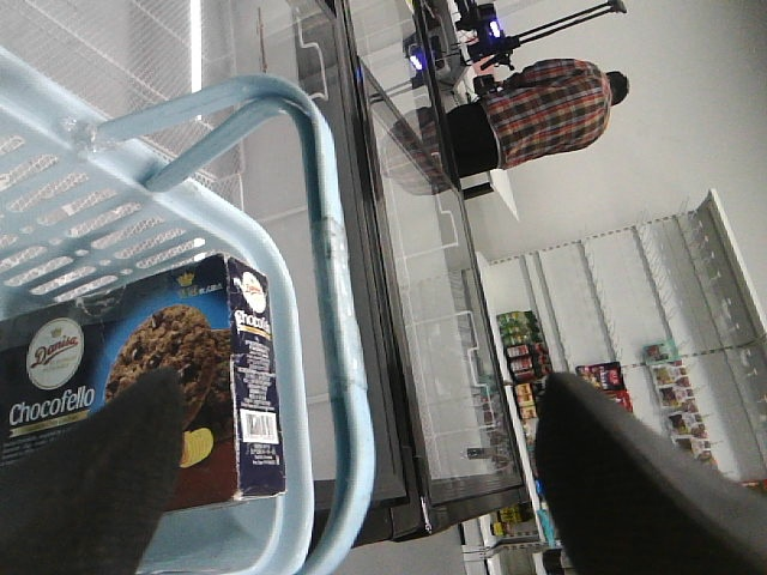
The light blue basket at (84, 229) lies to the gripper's left.
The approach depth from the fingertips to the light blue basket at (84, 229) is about 7.6 in.
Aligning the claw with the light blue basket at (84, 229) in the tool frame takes 5.6 in left and 1.0 in down.
